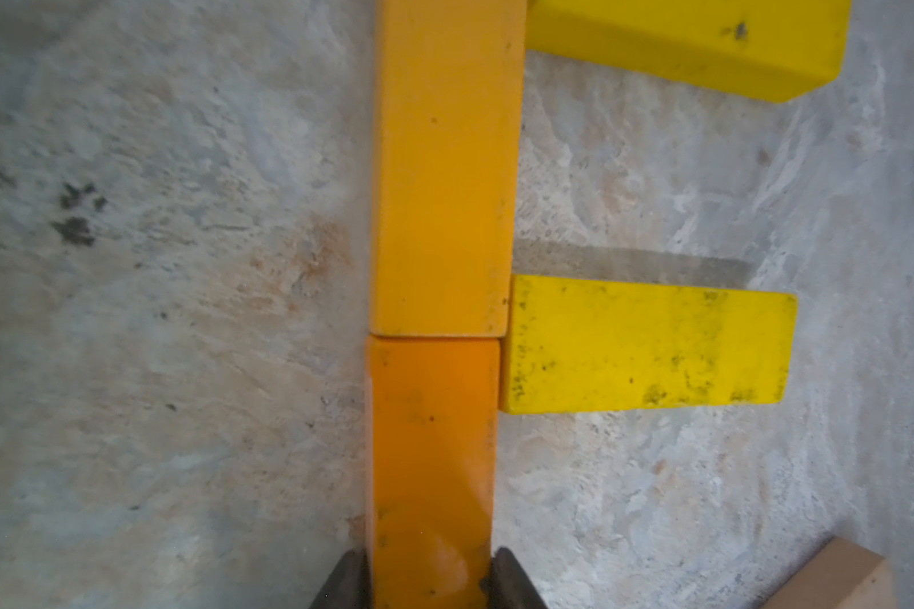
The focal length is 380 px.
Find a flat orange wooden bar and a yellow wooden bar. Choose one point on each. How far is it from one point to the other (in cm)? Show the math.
Flat orange wooden bar: pixel (433, 461), depth ≈ 7.9 cm
Yellow wooden bar: pixel (648, 351), depth ≈ 9.3 cm
Offset in the image plane ≈ 5.7 cm
Depth offset = 9.3 - 7.9 = 1.4 cm
Distance = √(offset in the image plane² + depth offset²) = √(5.7² + 1.4²) = 5.9 cm
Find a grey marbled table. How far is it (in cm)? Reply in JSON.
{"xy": [133, 342], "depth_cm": 7.5}
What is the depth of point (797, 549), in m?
0.138
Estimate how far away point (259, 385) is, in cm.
8.2
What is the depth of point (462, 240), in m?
0.076
